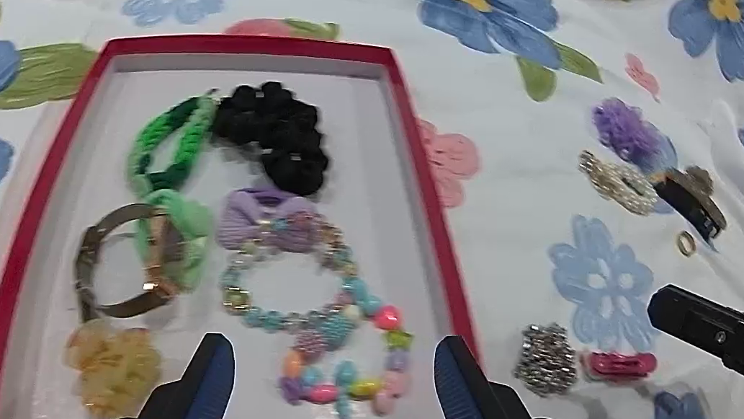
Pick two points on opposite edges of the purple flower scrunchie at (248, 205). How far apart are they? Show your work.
Real span ~ 4.9 cm
Opposite edges: (220, 216), (313, 221)
Span in the image = sqrt((313 - 220)**2 + (221 - 216)**2) = 93 px
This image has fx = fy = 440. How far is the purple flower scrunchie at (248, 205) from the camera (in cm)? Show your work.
Distance = focal length * real span / span in the image = 440 * 4.9 / 93 = 23.2 cm
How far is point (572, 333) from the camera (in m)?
0.24
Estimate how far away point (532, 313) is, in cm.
24.0
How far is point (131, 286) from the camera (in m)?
0.20
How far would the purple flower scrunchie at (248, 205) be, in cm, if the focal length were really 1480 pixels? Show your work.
Distance = focal length * real span / span in the image = 1480 * 4.9 / 93 = 78.0 cm
